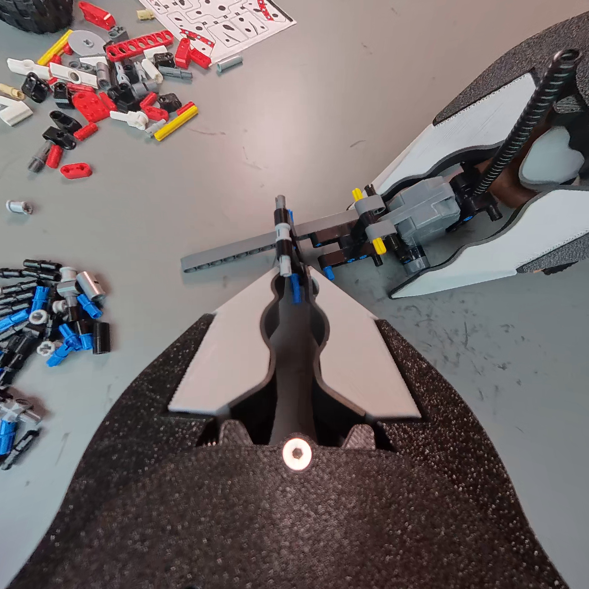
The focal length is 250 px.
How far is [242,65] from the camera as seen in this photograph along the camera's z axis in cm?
20.6

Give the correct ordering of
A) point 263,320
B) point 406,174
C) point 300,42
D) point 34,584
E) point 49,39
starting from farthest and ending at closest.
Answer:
point 300,42 > point 49,39 > point 406,174 > point 263,320 > point 34,584

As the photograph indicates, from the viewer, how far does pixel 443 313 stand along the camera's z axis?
0.569 feet

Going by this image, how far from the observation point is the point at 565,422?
165 mm

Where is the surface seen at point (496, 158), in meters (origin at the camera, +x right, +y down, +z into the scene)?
(0.098, -0.066, 0.120)

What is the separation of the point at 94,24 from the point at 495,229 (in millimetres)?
355

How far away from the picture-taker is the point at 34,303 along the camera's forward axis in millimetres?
130

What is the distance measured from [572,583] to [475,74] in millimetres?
406

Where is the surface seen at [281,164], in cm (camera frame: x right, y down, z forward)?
(-1.0, -9.8, 18.6)

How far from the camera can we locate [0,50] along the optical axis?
0.172 meters

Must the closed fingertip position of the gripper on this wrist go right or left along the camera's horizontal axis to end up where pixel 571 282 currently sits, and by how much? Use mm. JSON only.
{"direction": "right", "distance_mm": 222}

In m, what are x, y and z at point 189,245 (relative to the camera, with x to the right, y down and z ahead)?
(-0.067, -0.031, 0.158)

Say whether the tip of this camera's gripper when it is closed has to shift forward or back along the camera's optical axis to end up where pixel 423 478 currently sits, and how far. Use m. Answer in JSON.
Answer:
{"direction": "back", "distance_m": 0.105}

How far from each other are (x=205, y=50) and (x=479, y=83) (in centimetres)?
20.6

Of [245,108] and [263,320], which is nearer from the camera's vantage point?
[263,320]

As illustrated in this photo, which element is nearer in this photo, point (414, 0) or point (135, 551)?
point (135, 551)

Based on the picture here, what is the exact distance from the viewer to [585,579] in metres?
0.141

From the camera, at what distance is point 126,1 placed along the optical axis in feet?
0.667

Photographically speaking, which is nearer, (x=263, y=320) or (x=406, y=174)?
(x=263, y=320)

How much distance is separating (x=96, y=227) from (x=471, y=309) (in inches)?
10.03

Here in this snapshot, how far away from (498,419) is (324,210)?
0.180m

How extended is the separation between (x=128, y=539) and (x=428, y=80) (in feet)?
1.160

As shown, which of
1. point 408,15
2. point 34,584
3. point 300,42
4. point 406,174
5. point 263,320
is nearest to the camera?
point 34,584

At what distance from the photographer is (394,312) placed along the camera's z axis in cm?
16.8

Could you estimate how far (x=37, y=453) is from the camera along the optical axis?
0.386 feet

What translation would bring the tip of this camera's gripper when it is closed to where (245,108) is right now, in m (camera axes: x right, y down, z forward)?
(-0.038, -0.132, 0.042)

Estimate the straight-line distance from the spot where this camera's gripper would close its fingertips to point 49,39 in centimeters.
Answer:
25.1
